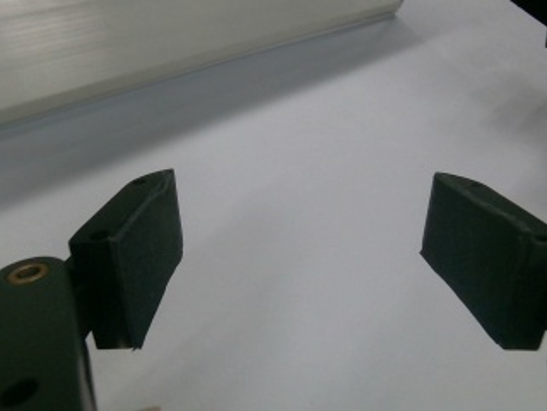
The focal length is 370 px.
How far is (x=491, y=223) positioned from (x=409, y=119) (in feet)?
0.73

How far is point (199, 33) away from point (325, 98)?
0.10 metres

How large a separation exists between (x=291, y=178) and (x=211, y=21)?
0.14 meters

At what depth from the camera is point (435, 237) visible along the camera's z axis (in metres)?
0.10

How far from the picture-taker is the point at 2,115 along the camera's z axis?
187 mm

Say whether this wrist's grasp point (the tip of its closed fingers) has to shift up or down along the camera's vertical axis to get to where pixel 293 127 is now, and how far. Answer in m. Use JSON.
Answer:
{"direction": "up", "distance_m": 0.048}

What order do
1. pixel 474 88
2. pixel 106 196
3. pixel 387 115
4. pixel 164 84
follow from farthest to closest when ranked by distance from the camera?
pixel 474 88, pixel 387 115, pixel 164 84, pixel 106 196

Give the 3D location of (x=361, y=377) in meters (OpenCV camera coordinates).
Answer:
(0.041, 0.080, 0.171)

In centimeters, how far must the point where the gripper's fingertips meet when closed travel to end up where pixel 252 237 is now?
9.3

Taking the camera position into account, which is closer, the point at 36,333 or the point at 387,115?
the point at 36,333

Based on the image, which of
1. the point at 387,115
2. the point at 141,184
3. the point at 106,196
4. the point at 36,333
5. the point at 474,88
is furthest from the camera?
the point at 474,88

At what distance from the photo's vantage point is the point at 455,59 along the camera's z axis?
35.8 cm

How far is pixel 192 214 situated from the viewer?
0.639 feet

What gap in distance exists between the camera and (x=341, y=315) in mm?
185

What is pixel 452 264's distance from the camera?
96 millimetres

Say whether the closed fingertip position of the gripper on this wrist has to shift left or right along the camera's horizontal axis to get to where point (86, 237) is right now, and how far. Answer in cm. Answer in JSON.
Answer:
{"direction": "left", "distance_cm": 4.3}

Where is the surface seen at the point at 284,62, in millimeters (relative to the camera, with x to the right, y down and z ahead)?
(9, -110, 286)

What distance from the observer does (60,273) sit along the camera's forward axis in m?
0.07

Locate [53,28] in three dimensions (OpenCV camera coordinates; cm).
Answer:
(-13.2, -10.6, 22.3)

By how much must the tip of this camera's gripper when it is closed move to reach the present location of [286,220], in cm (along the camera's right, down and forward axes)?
(0.1, 1.3, 10.1)

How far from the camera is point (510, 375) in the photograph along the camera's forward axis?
19.2cm

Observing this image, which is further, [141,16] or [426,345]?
[141,16]

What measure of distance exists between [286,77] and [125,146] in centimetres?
13.1

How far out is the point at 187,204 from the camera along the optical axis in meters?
0.20

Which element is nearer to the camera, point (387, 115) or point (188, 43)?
point (188, 43)

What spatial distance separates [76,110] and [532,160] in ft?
1.11

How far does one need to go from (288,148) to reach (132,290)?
6.83 inches
